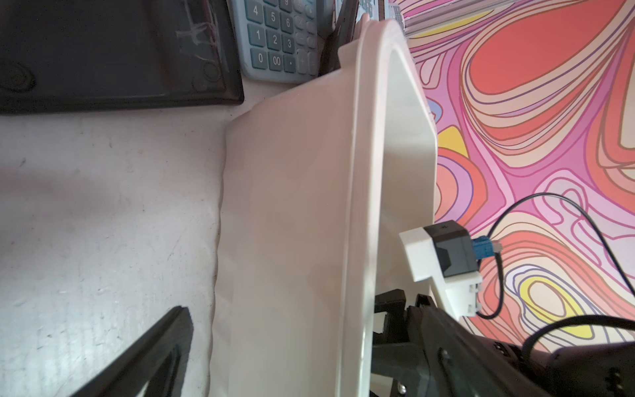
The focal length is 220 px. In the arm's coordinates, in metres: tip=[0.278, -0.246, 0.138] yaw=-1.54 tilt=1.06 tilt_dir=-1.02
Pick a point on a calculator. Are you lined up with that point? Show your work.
Calculator: pixel (276, 25)
Where the gripper would land if lowered straight down: (176, 266)
Gap right in the image: about 0.079 m
Gap up in the image: about 0.199 m
Image right, in the arm's axes = (cos(yaw), sin(yaw)) = (cos(-1.54), sin(-1.54)) = (0.031, -1.000)
Image up, in the arm's axes = (-sin(yaw), cos(yaw)) = (1.000, 0.031)
Move = gap right * image right + gap up * image up = 0.079 * (0.031, -1.000) + 0.199 * (1.000, 0.031) = (0.201, -0.073) m
Target = tip + move = (0.278, -0.246) + (0.201, -0.073) = (0.479, -0.319) m
Distance to move = sqrt(0.201^2 + (-0.073)^2) = 0.214 m
Lined up (within 0.02 m)? 0.214 >= 0.02, so no
